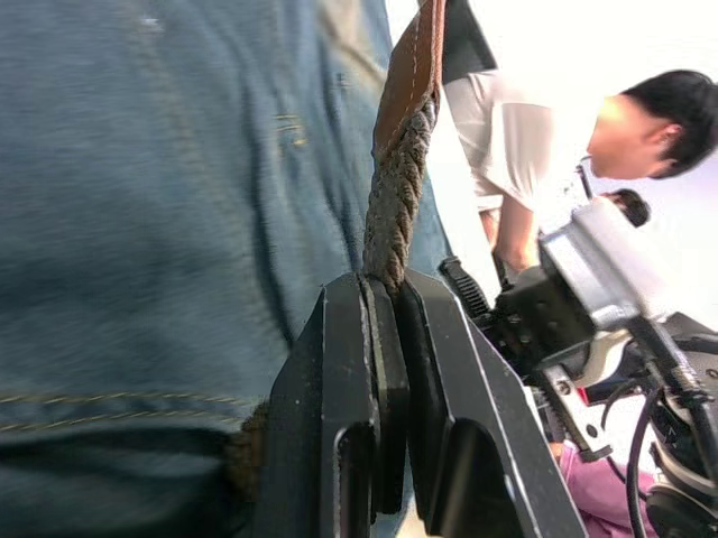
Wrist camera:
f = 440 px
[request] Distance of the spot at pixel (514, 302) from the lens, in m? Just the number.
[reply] 0.219
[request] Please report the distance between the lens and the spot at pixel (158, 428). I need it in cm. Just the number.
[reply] 10.8
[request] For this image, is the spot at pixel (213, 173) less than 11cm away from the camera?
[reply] no
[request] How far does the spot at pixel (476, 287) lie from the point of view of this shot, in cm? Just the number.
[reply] 27.9
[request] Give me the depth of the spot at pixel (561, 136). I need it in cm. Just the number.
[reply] 94.3
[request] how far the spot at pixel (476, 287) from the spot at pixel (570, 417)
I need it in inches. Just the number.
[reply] 3.8
